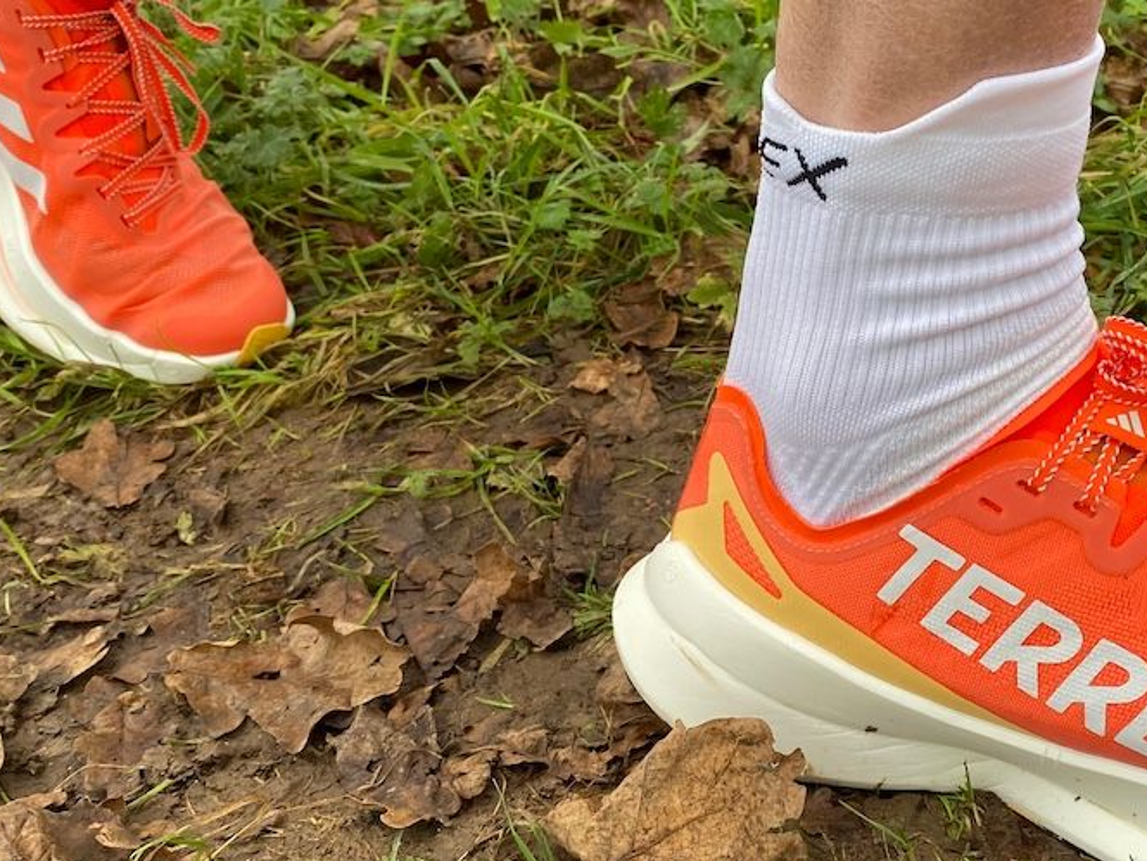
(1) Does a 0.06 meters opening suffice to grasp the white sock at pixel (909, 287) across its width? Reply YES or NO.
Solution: NO.
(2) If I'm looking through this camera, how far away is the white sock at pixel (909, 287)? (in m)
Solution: 0.462 meters.
